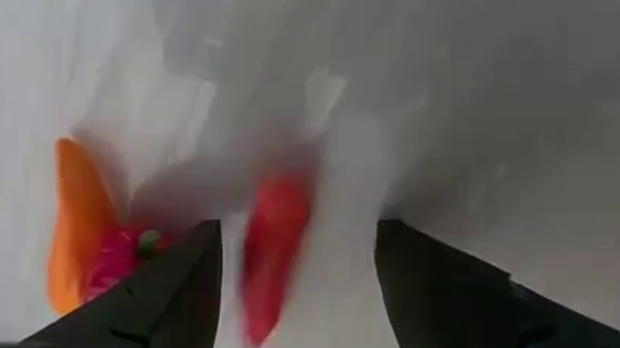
### Depth-wise, which is further back, the red pepper at column 272, row 254 or the surface at column 411, row 44?
The red pepper at column 272, row 254.

### the depth at the surface at column 550, row 215? Use mm.
Approximately 99mm.

### What distance is the surface at column 283, row 174 from the camera at? Use mm.
Approximately 101mm.

### Could you work out the distance between the red pepper at column 272, row 254 and the surface at column 558, row 133? Use mm.
Approximately 61mm.

### Find the distance between the surface at column 434, row 182 and the camera. Use mm.
Approximately 98mm.

### depth of the surface at column 183, row 124
Use mm.
Approximately 98mm.

